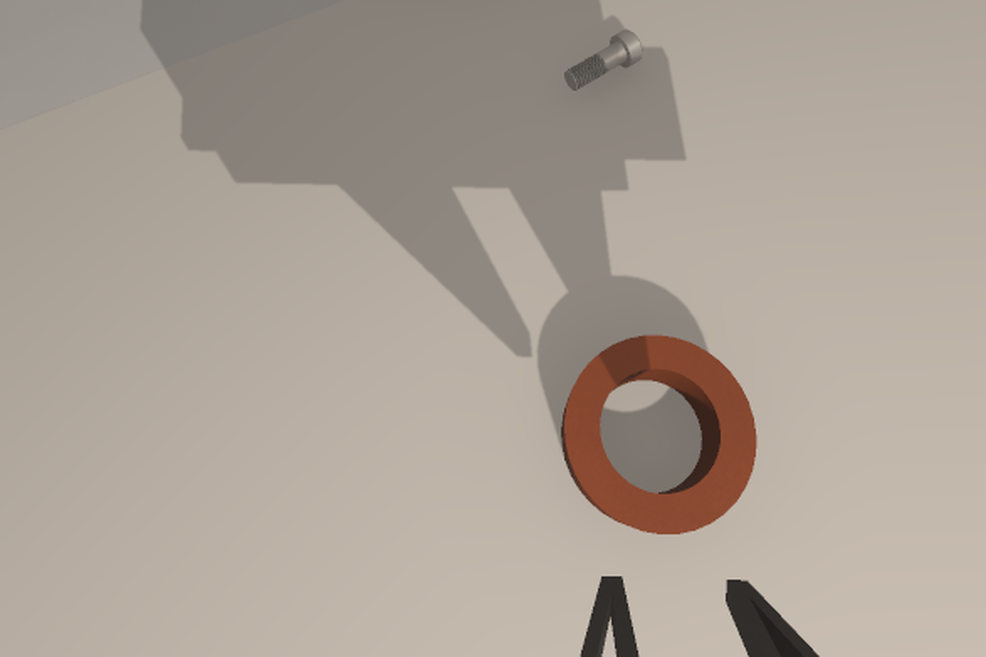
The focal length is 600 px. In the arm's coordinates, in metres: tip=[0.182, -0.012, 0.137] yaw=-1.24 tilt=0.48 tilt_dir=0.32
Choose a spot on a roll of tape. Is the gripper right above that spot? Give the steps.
Roll of tape: at (711, 410)
Going straight down, the gripper lands at: (634, 560)
Gap right in the picture ~ 0.020 m
Gap up in the picture ~ 0.039 m
Picture right, in the arm's axes = (cos(yaw), sin(yaw)) = (cos(-1.24), sin(-1.24)) = (0.325, -0.946)
Picture up, in the arm's axes = (-sin(yaw), cos(yaw)) = (0.946, 0.325)
Move = gap right * picture right + gap up * picture up = 0.020 * (0.325, -0.946) + 0.039 * (0.946, 0.325) = (0.043, -0.006) m
Target = tip + move = (0.182, -0.012) + (0.043, -0.006) = (0.225, -0.018) m
Length of the move = sqrt(0.043**2 + (-0.006)**2) = 0.043 m
Lined up (within 0.02 m)? 0.043 >= 0.02, so no
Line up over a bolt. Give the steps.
Bolt: at (607, 59)
Going straight down, the gripper lands at: (634, 560)
Gap right in the picture ~ -0.006 m
Gap up in the picture ~ 0.161 m
Picture right, in the arm's axes = (cos(yaw), sin(yaw)) = (cos(-1.24), sin(-1.24)) = (0.325, -0.946)
Picture up, in the arm's axes = (-sin(yaw), cos(yaw)) = (0.946, 0.325)
Move = gap right * picture right + gap up * picture up = -0.006 * (0.325, -0.946) + 0.161 * (0.946, 0.325) = (0.150, 0.058) m
Target = tip + move = (0.182, -0.012) + (0.150, 0.058) = (0.332, 0.046) m
Length of the move = sqrt(0.150**2 + 0.058**2) = 0.161 m
Lined up already (within 0.02 m)? 0.161 >= 0.02, so no
